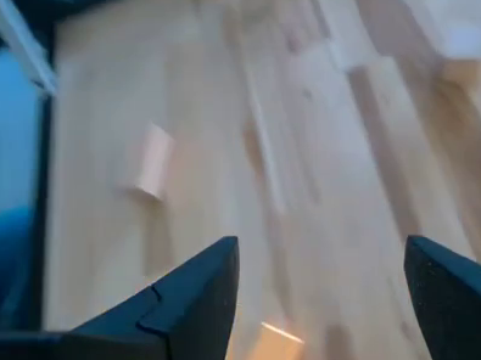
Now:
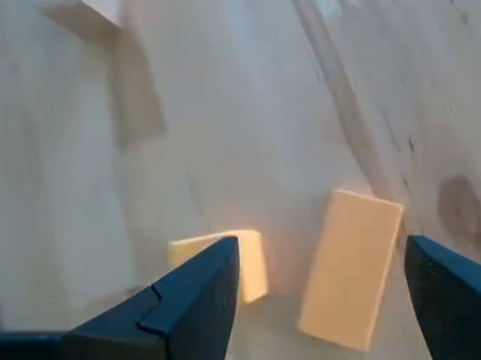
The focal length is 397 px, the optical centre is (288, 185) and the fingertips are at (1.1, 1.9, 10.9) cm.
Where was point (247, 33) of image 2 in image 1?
[232, 215]
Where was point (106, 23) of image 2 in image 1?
[152, 198]
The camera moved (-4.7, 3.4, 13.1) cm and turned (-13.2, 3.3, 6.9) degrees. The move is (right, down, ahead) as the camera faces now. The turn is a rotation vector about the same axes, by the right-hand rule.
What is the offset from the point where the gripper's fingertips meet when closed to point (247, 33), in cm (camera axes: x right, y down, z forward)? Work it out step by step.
Match in image 1: (232, 215)
Lens distortion: small
With the camera's turn undone = (232, 215) rotated by (13.2, -3.3, -6.9) degrees = (206, 131)
Disparity in y = 131 − 33 = 98 px
Pixels from centre = 131 − 185 = -54 px
Depth = (focal length × move down − pixels from centre × move ahead) / disparity = (397 × 3.4 − (-54) × 13.1) / 98 = (1349.8 − (-707.4)) / 98 = 2057.2 / 98 = 21.0 cm
Right of the camera = (x − centre x) × depth / focal length = (247 − 288) × 21.0 / 397 = -2.2 cm
Down from the camera = (y − centre y) × depth / focal length = (33 − 185) × 21.0 / 397 = -8.0 cm
From the fingertips = (right, down, depth) − fingertips = (-2.2, -8.0, 21.0) − (1.1, 1.9, 10.9) = (-3.3, -9.9, 10.1) cm
Between the fingers? no
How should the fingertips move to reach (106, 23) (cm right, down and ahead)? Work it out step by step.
Match in image 1: (152, 198)
Lens distortion: small
With the camera's turn undone = (152, 198) rotated by (13.2, -3.3, -6.9) degrees = (121, 123)
Disparity in y = 123 − 23 = 100 px
Pixels from centre = 123 − 185 = -62 px
Depth = (focal length × move down − pixels from centre × move ahead) / disparity = (397 × 3.4 − (-62) × 13.1) / 100 = (1349.8 − (-812.2)) / 100 = 2162 / 100 = 21.6 cm
Right of the camera = (x − centre x) × depth / focal length = (106 − 288) × 21.6 / 397 = -9.9 cm
Down from the camera = (y − centre y) × depth / focal length = (23 − 185) × 21.6 / 397 = -8.8 cm
From the fingertips = (right, down, depth) − fingertips = (-9.9, -8.8, 21.6) − (1.1, 1.9, 10.9) = (-11.0, -10.7, 10.7) cm
Between the fingers? no
